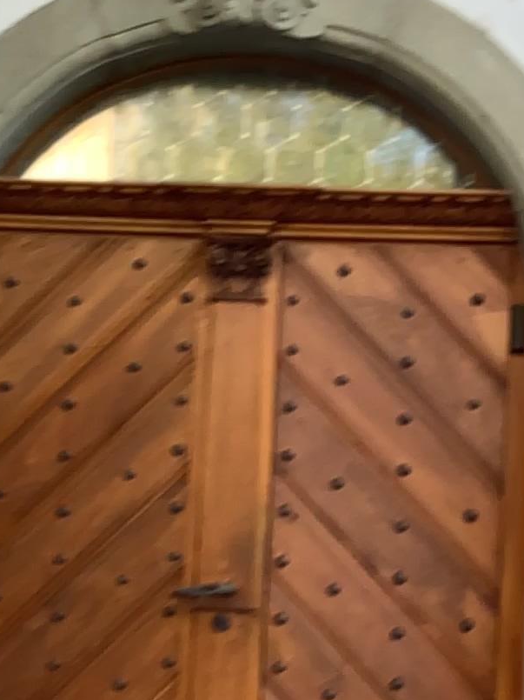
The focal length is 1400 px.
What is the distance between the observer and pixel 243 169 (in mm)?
4028

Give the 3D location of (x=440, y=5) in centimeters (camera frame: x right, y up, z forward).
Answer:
(47, 91, 385)

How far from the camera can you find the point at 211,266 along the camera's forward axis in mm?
3895

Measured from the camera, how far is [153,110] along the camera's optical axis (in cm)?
403

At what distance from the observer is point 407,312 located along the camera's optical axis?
3886 mm

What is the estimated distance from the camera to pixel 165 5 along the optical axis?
3.84 meters

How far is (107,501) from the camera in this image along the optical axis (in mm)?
3808

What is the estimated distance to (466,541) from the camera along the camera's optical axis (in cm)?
382

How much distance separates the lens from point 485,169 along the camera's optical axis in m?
3.81

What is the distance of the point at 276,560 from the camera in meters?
3.78
